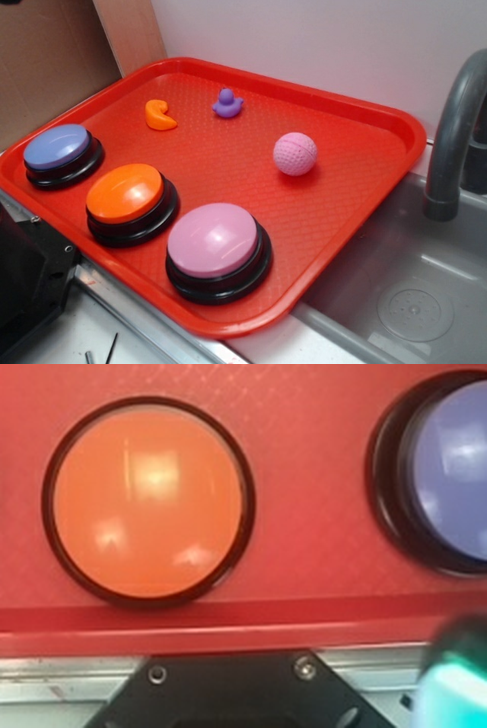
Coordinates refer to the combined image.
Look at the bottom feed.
For the orange button at <149, 501>, is its width over 5 cm? Format: JSON
=> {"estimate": true}
